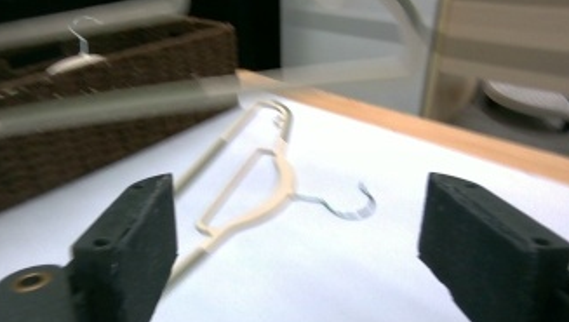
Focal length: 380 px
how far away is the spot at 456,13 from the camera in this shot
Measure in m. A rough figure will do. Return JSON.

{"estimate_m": 1.4}

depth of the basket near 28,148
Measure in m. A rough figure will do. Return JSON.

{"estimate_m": 0.4}

